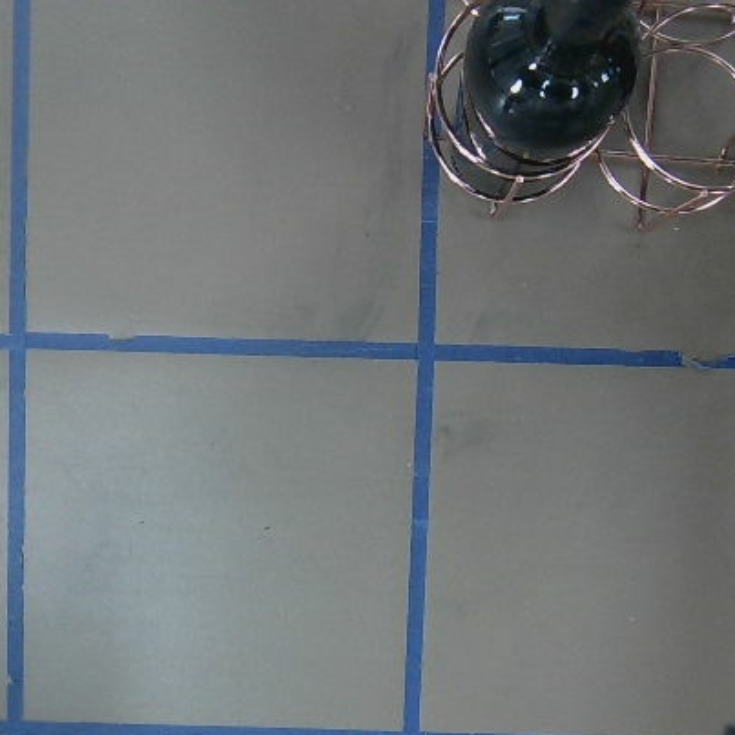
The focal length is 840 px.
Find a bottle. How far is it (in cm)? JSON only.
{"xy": [551, 64], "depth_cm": 31.4}
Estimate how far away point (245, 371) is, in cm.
50.5
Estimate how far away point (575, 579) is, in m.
0.514
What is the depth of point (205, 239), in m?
0.499
